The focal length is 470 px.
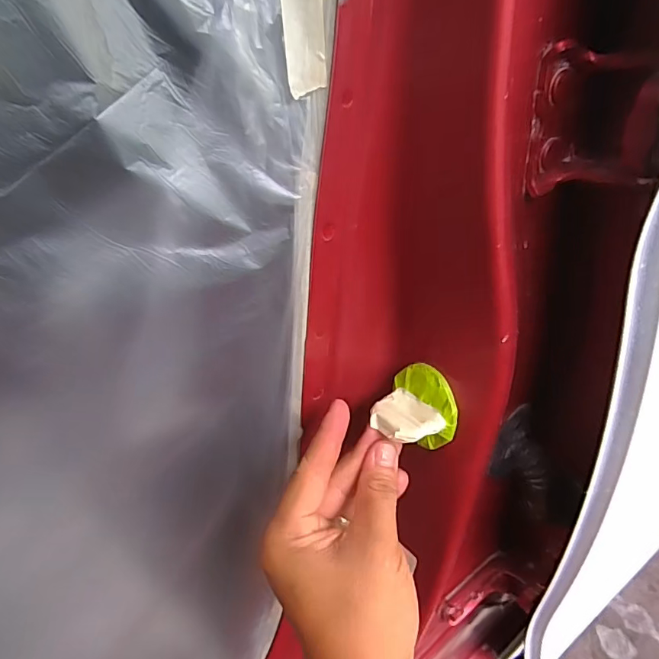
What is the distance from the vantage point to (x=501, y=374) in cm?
25.3

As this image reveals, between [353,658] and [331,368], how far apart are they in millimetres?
153

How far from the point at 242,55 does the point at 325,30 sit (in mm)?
37

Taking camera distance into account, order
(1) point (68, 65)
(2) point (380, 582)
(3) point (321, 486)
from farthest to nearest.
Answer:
(3) point (321, 486) → (2) point (380, 582) → (1) point (68, 65)

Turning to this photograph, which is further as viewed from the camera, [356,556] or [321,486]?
[321,486]

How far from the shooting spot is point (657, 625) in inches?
31.39

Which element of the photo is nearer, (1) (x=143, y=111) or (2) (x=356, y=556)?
(1) (x=143, y=111)

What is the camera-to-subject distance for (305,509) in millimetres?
263

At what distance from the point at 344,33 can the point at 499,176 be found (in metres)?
0.09

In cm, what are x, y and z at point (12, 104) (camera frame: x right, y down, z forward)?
(-12.4, -8.8, 18.4)

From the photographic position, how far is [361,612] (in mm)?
231

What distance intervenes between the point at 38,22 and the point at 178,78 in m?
0.05

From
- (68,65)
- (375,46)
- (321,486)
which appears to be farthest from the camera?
(321,486)

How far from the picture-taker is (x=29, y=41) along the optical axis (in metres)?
0.18

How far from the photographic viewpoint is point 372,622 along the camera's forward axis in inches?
9.06

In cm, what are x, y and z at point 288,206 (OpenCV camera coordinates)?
(-2.1, -6.3, 24.1)

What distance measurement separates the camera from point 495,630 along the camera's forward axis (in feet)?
1.80

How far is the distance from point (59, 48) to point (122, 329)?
0.496 ft

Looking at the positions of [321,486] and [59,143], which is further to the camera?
[321,486]

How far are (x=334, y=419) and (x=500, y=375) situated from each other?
0.10m

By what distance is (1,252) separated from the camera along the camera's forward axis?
203 millimetres

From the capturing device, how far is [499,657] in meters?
0.55

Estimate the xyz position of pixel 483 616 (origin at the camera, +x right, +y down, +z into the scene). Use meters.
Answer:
(0.182, 0.337, 0.554)
